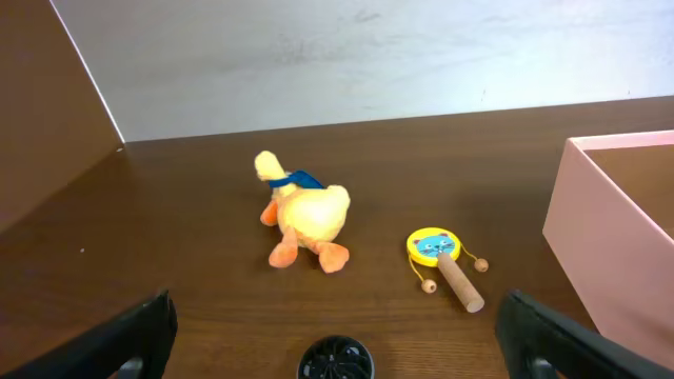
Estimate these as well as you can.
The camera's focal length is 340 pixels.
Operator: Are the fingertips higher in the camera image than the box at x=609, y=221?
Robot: No
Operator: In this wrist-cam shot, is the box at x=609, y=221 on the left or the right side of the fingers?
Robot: Right
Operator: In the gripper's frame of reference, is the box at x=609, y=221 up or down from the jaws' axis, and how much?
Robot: Down 1.9 inches
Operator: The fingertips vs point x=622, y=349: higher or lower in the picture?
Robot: Higher
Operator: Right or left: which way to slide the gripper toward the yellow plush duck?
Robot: Left
